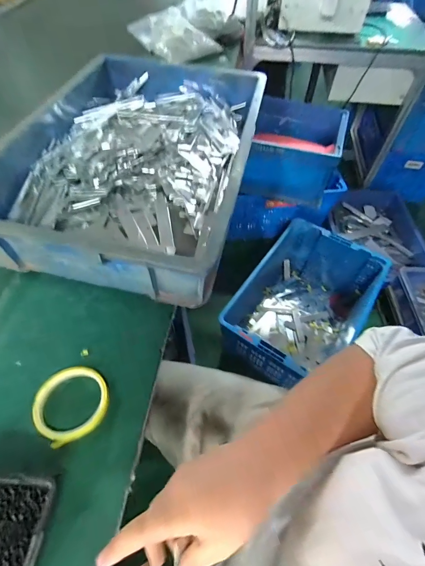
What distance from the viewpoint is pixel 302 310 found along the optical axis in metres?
1.276

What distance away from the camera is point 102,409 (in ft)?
1.276

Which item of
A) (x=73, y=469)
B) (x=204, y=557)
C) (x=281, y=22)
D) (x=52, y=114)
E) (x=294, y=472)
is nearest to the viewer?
(x=204, y=557)

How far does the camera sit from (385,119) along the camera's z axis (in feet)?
4.920

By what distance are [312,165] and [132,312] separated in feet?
3.166

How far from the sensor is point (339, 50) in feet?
4.009

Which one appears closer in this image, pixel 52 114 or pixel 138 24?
pixel 52 114

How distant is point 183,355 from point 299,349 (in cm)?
47.2

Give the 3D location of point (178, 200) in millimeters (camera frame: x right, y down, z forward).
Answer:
(-72, -173, 610)

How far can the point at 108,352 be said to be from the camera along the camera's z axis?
43.7 centimetres

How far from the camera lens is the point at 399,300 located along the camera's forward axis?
1174 millimetres

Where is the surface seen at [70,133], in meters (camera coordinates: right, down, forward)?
(-0.300, -0.316, 0.610)

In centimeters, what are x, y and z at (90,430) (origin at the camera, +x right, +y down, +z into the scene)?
(-15.9, 19.2, 37.9)

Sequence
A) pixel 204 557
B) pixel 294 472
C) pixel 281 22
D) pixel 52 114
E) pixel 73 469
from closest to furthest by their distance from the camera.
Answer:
pixel 204 557 → pixel 294 472 → pixel 73 469 → pixel 52 114 → pixel 281 22

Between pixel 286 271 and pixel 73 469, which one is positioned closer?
pixel 73 469

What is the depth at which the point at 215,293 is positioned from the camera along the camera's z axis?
4.826 ft

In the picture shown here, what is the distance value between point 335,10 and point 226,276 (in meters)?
1.138

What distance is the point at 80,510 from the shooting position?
13.36 inches

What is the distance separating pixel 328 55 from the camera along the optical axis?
4.144ft

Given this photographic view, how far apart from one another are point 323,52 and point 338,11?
5.54 inches

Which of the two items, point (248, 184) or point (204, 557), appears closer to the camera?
point (204, 557)

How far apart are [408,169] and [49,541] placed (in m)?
2.107

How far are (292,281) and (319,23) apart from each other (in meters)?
1.093
